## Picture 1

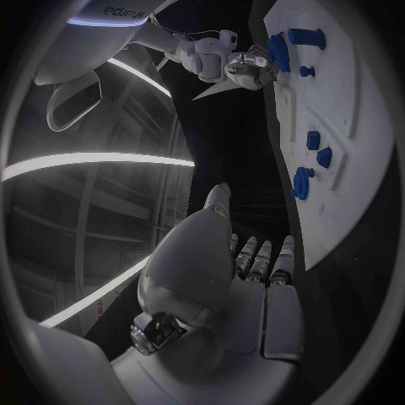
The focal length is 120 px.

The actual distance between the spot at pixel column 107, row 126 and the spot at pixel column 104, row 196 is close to 1.2 metres.
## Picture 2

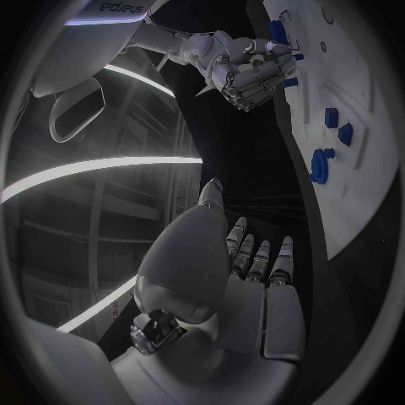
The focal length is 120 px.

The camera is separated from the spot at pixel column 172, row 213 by 2.1 metres.
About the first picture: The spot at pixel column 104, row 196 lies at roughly 1.4 metres from the camera.
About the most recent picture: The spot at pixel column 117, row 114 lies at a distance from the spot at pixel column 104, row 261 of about 2.4 metres.
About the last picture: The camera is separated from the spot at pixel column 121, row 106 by 1.8 metres.
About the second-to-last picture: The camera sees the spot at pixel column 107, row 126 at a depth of 1.6 metres.
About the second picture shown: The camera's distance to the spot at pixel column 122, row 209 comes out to 1.6 metres.
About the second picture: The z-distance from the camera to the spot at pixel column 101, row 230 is 1.6 metres.
